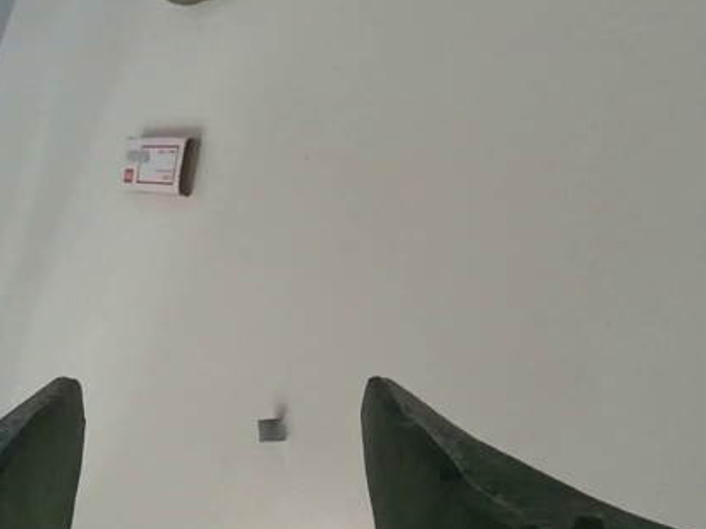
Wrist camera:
Question: What's the z-distance of the spot at (x=218, y=293) from the camera?
Answer: 45.0 cm.

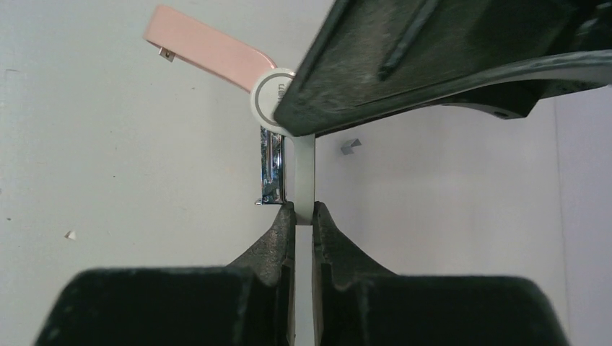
Question: What's the z-distance of the spot at (x=129, y=206) from the camera?
Answer: 19.0 cm.

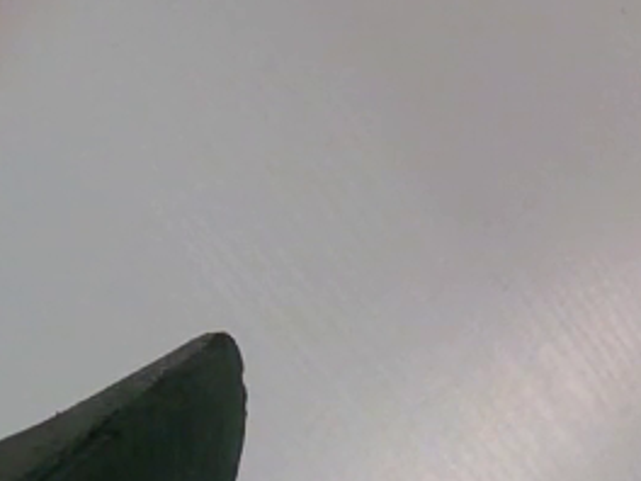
Question: What's the z-distance of the spot at (x=180, y=465) from the camera?
Answer: 13.1 cm.

